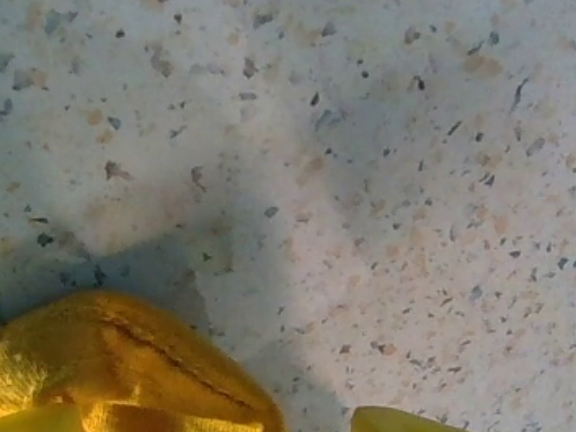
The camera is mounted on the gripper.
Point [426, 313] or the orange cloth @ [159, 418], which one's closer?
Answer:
the orange cloth @ [159, 418]
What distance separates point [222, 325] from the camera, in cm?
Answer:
10.9 cm
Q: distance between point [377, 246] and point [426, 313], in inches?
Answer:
0.9 in
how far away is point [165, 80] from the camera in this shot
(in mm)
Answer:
85 mm
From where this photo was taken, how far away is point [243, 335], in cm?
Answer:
11.2 cm
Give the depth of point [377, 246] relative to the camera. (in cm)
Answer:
11.6 cm
